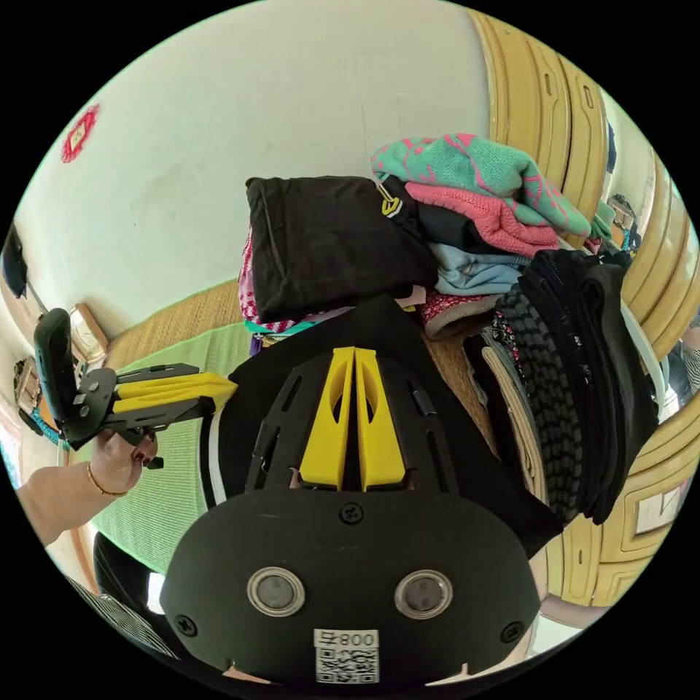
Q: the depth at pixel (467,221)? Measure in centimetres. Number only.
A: 24.0
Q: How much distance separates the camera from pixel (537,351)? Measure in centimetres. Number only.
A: 20.1
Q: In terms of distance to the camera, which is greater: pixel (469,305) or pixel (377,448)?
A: pixel (469,305)
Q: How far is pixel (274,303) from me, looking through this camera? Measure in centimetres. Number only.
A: 22.6
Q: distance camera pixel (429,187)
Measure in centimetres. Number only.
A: 27.6
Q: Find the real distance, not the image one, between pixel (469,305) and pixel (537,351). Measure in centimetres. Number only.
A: 15.9
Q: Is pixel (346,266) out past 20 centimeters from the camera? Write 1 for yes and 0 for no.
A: 1
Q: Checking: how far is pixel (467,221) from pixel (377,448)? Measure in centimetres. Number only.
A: 33.3
